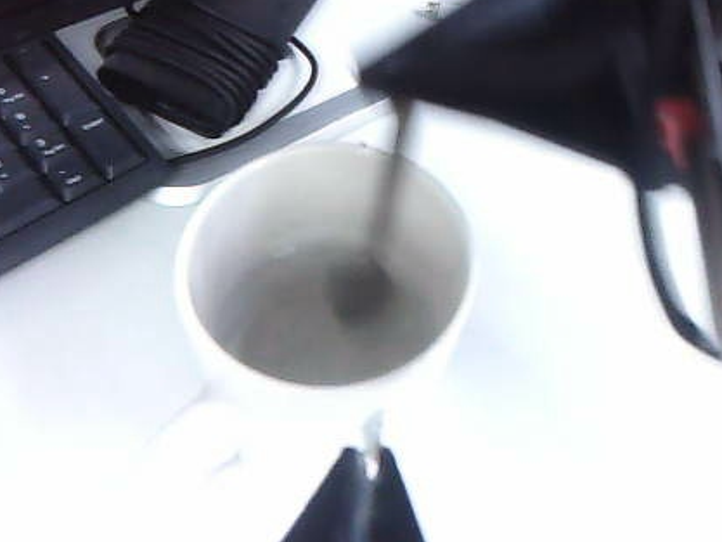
Query: In which direction and by how much should the end effector translate sideways to align with the coiled black power adapter?
a. right by 11 cm
b. left by 11 cm
Result: b
Query: In gripper-forward terms, how far away is the thin grey spoon from the tips?
a. 31 cm
b. 15 cm
Result: b
Query: Is the black keyboard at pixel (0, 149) sitting left or right of the fingertips?
a. right
b. left
Result: b
Query: Along the viewing direction, how far away is the coiled black power adapter?
a. 39 cm
b. 69 cm
c. 123 cm
Result: a
